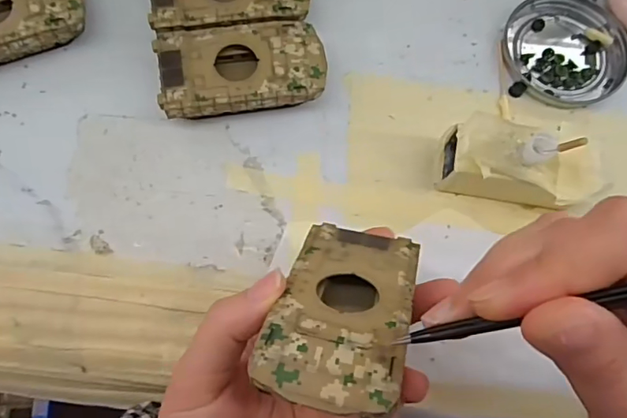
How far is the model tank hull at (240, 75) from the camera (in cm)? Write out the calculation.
Opposite edges: (159, 78), (327, 60)
Actual size ≈ 10.1 cm
Size in the image = √((327 - 159)² + (78 - 60)²) = 169 px
Focal length ≈ 510 px
Depth = focal length × actual size / size in the image = 510 × 10.1 / 169 = 30.5 cm
